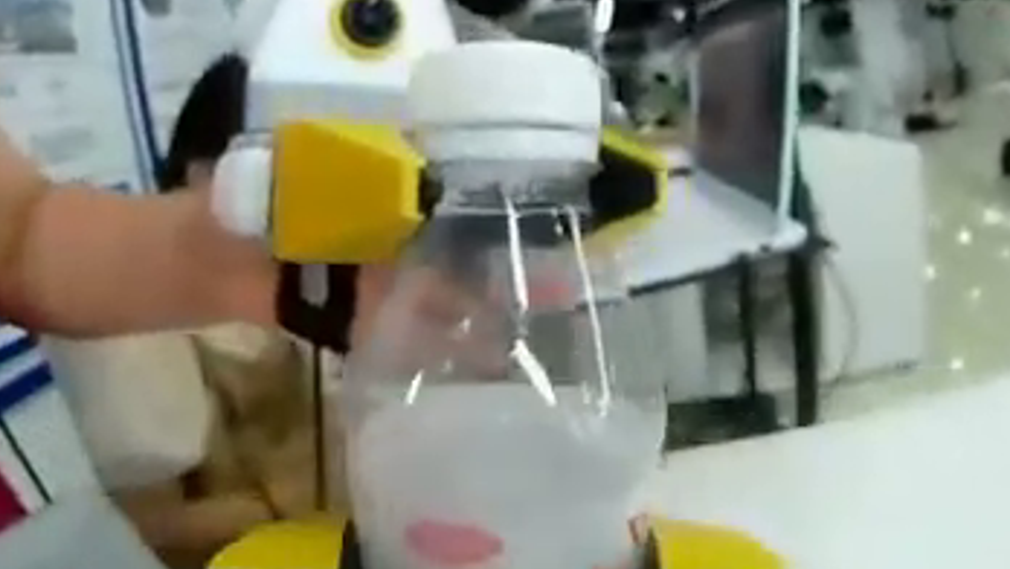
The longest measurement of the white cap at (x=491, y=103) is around 1.2 inches.
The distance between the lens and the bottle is 3.3 inches.
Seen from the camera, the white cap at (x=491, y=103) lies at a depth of 3.6 inches.
